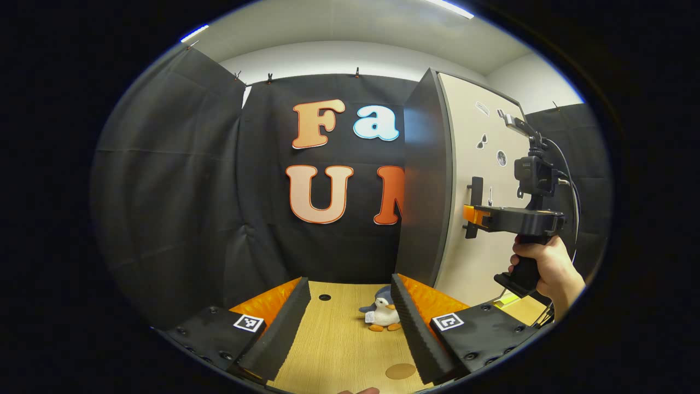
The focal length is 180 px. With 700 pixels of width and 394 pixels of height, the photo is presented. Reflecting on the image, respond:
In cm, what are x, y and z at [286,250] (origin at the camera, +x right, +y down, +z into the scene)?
(-31.8, 29.7, 82.9)

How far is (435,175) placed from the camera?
1.280ft

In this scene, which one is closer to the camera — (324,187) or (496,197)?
(496,197)

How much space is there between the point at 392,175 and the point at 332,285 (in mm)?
707

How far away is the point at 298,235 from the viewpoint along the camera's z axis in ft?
2.71

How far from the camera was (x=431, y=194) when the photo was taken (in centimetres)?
41.4

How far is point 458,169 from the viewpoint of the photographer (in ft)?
0.98

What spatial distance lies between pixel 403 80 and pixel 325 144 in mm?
668

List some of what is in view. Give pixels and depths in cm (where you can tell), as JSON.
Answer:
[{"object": "small penguin plush", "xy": [383, 316], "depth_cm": 47.7}, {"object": "wooden table", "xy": [339, 340]}, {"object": "door", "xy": [480, 262], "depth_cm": 32.8}, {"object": "round brown coaster", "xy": [400, 371]}]

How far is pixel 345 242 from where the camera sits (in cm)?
82.7

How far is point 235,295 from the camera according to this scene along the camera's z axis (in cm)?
59.6

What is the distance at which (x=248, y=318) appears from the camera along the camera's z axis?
0.207 feet

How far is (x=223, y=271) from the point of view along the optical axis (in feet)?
1.88

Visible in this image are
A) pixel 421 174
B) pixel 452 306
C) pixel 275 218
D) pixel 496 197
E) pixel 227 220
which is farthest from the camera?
pixel 275 218

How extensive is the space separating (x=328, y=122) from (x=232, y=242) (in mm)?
810

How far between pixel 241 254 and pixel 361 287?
0.65 m

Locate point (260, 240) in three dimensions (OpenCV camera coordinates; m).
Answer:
(-0.452, 0.234, 0.791)
